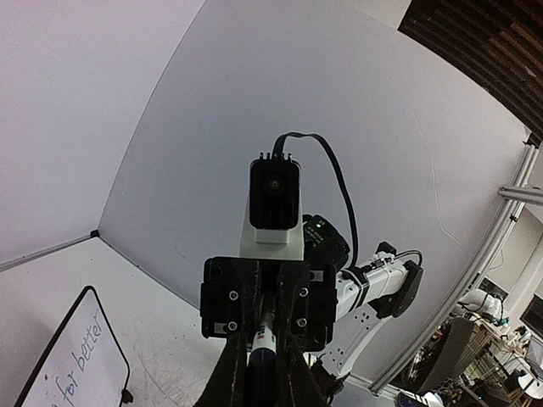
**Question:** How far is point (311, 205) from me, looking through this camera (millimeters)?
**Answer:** Depth: 718 mm.

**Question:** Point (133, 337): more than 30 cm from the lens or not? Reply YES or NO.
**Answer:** YES

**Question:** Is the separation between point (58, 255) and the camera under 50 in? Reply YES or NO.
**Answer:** YES

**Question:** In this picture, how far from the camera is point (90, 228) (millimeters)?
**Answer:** 825 mm, roughly.

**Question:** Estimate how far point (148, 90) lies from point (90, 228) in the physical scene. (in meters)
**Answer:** Roughly 0.479 m in a straight line.

